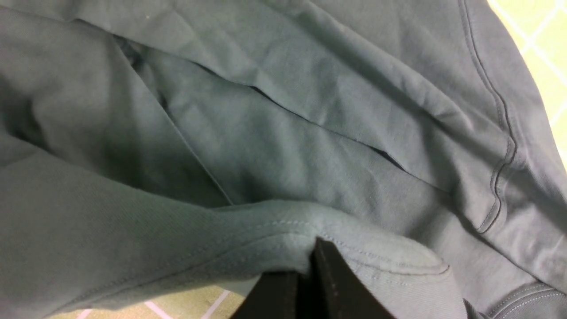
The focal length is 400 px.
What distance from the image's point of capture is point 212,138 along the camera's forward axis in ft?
0.667

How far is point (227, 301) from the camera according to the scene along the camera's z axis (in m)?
0.220

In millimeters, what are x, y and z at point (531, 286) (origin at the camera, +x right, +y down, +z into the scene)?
(150, 75, 252)

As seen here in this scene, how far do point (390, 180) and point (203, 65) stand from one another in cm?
12.0

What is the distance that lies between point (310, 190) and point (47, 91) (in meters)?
0.134

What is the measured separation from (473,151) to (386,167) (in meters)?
0.054

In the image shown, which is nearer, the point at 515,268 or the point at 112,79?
the point at 112,79

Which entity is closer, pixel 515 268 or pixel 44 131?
pixel 44 131

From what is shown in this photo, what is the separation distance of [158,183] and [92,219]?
49mm

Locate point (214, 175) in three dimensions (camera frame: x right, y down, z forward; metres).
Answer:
(-0.039, 0.005, 0.204)

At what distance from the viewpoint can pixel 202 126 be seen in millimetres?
202

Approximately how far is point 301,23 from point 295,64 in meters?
0.023

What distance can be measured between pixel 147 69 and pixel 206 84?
1.11 inches

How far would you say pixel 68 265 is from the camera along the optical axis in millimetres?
151

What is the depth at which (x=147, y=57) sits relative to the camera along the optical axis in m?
0.195

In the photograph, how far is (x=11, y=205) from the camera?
158 mm

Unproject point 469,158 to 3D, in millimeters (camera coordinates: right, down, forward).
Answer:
(106, -5, 240)

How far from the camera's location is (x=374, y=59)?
22.8cm

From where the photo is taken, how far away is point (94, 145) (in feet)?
0.623

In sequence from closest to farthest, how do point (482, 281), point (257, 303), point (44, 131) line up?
point (257, 303), point (44, 131), point (482, 281)

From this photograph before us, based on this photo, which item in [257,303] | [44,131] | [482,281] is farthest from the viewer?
[482,281]

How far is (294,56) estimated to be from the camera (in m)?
0.215
